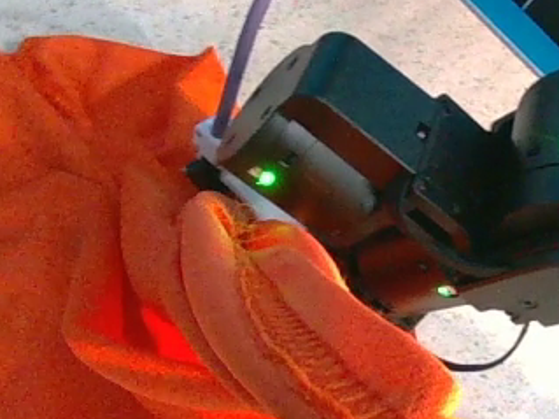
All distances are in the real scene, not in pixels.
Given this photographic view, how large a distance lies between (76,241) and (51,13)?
0.186m

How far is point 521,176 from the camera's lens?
218mm

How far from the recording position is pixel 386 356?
8.5 centimetres

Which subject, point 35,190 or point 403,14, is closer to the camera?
point 35,190

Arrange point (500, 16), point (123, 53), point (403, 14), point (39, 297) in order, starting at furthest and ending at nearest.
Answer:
1. point (500, 16)
2. point (403, 14)
3. point (123, 53)
4. point (39, 297)

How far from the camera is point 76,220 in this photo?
0.408 meters

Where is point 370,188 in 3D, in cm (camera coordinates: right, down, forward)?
(3.3, -0.8, 24.3)

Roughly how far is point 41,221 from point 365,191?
0.750ft

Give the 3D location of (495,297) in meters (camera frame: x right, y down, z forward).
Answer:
(0.075, 0.030, 0.229)

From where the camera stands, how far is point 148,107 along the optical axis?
0.450 metres

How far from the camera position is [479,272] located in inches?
8.90

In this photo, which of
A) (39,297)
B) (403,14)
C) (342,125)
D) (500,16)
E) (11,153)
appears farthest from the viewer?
(500,16)

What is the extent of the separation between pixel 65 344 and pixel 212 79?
0.622ft

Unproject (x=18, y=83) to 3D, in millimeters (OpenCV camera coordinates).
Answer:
(-157, -77, 441)

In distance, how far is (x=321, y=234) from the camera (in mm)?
260

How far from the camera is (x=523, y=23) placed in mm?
673

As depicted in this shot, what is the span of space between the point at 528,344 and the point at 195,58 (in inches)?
12.38

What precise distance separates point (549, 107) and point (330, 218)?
88 mm

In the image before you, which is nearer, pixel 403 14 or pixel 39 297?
pixel 39 297

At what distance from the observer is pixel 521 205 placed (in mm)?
207

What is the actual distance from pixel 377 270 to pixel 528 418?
26.1cm

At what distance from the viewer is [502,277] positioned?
218 millimetres

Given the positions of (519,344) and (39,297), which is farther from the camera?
(519,344)
